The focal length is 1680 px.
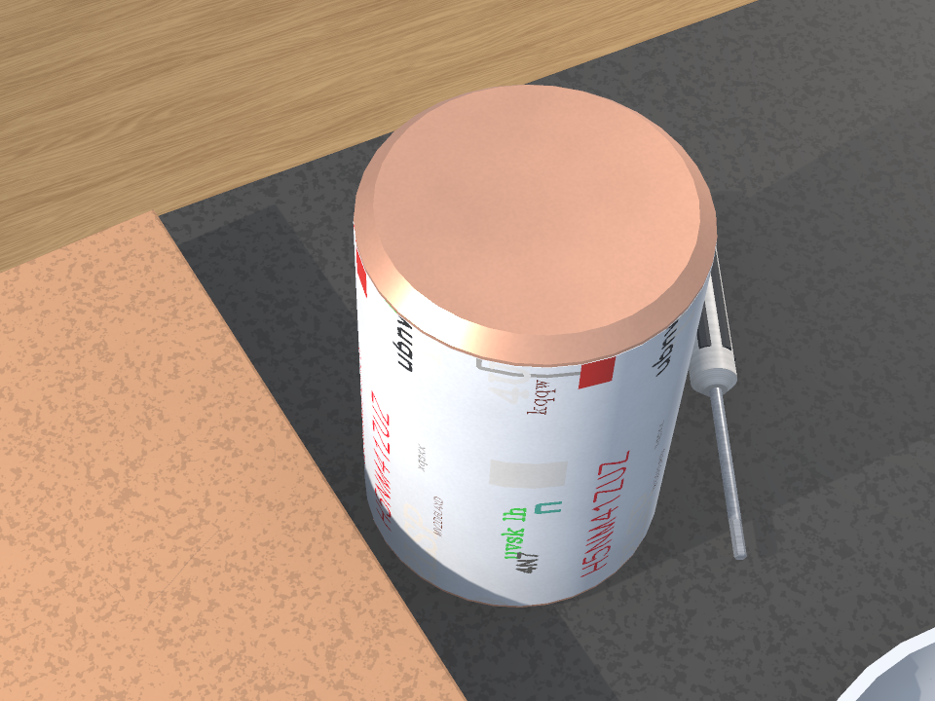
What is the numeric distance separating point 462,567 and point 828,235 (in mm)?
159

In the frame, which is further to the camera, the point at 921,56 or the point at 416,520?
the point at 921,56

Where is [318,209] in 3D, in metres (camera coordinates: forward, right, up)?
(0.479, -0.042, 0.040)

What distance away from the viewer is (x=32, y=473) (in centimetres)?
39.1

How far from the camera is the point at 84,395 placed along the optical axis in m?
0.403

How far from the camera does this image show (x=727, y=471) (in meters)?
0.422

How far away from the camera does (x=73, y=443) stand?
39.6cm

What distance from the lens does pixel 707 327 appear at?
442mm

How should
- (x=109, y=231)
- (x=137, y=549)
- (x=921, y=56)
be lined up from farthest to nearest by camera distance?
1. (x=921, y=56)
2. (x=109, y=231)
3. (x=137, y=549)

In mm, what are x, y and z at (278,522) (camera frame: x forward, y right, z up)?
(385, -43, -39)

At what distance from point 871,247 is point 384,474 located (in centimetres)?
17.2

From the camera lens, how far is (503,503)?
14.29 inches

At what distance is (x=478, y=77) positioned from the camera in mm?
1764

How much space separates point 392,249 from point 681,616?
132 mm

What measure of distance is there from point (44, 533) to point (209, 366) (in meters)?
0.058

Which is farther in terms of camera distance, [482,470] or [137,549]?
[137,549]

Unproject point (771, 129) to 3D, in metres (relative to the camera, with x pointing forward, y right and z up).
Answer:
(0.501, 0.091, 0.066)

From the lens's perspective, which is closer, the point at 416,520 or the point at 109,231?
the point at 416,520

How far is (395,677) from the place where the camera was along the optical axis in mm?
363

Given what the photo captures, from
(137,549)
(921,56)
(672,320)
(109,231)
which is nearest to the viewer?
(672,320)

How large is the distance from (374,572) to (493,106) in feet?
0.354

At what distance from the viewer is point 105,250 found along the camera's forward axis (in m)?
0.429

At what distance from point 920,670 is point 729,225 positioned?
152mm
